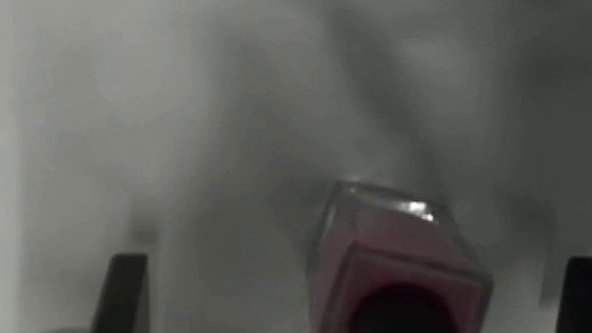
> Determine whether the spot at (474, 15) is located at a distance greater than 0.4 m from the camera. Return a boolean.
False
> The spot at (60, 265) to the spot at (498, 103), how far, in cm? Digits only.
10.6
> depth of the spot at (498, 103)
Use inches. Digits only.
6.7
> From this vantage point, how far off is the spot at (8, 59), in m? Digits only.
0.167
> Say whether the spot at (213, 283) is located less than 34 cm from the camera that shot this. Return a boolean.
True
